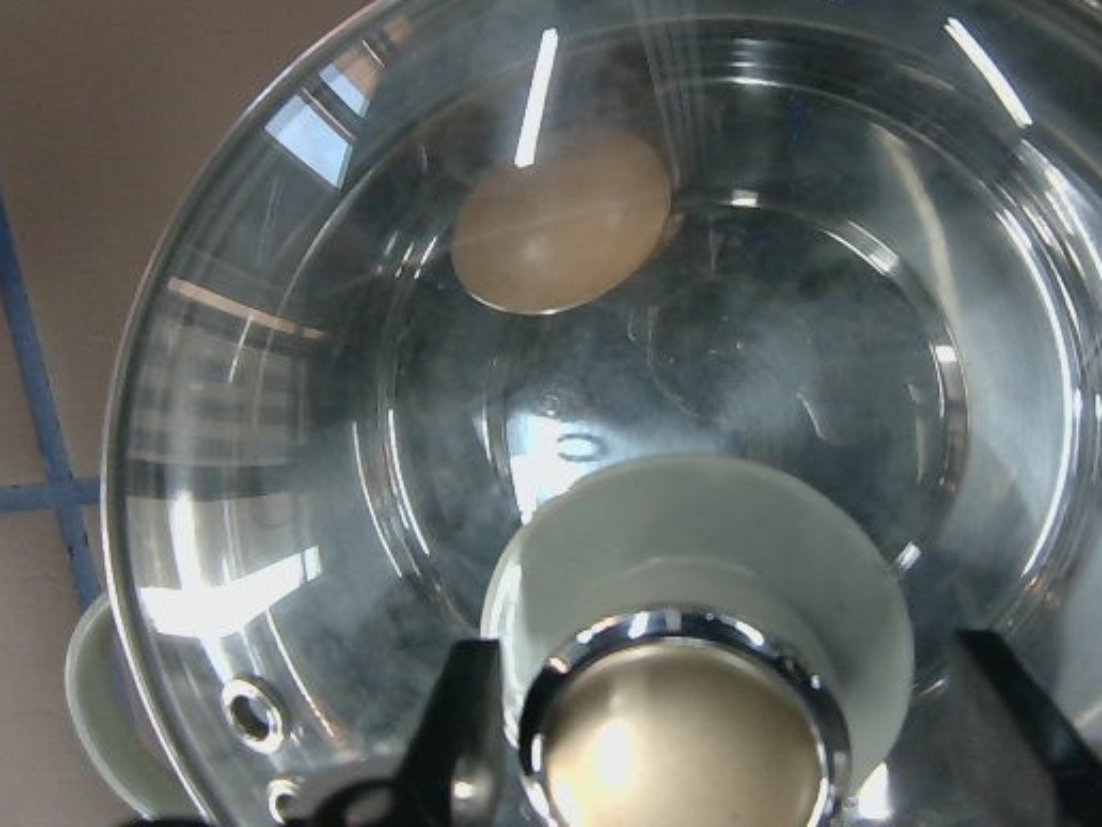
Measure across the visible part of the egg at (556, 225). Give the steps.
Physical size ≈ 6.0 cm
Edges: (465, 289), (658, 155)
Size in pixels = √((658 - 465)² + (289 - 155)²) = 235 px
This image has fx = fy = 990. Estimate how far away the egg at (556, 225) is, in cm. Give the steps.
Depth = focal length × physical size / size in pixels = 990 × 6.0 / 235 = 25.3 cm
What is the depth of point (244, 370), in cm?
21.0
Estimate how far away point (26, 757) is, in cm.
37.9
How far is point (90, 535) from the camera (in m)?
0.358
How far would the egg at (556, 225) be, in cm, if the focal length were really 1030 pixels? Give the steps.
Depth = focal length × physical size / size in pixels = 1030 × 6.0 / 235 = 26.3 cm
